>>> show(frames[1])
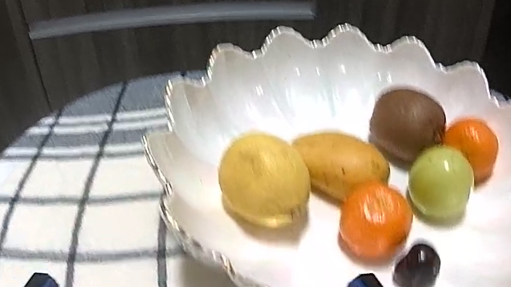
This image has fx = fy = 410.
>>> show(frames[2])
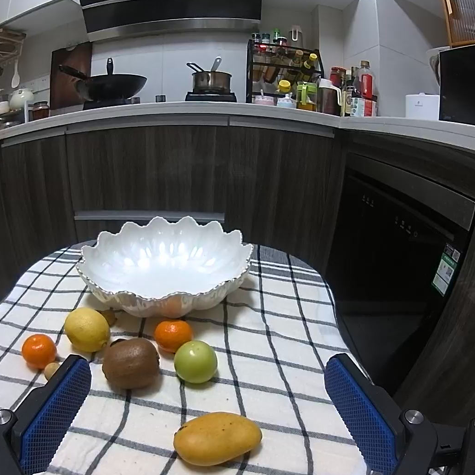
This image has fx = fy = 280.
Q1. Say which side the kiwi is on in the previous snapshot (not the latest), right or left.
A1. right

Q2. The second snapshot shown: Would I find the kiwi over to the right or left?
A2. left

